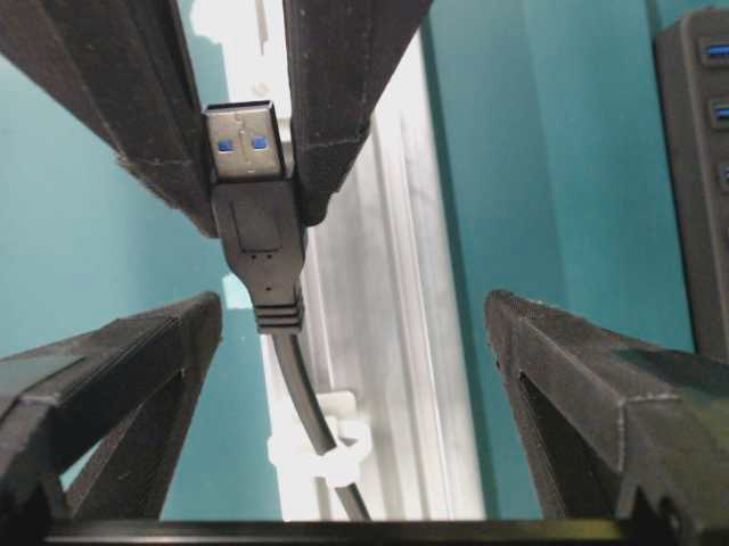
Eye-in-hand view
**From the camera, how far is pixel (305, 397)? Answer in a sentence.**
Pixel (305, 397) sits about 0.183 m away.

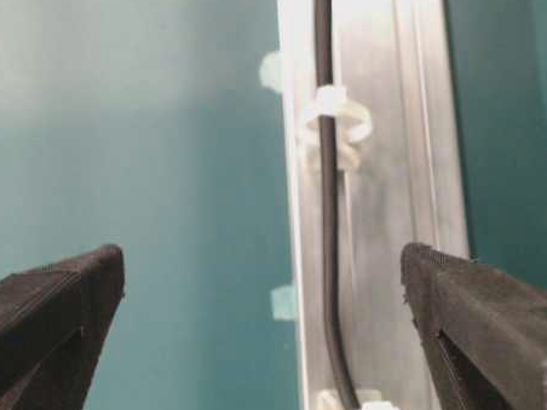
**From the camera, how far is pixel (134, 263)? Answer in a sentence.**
Pixel (134, 263) sits about 0.296 m away.

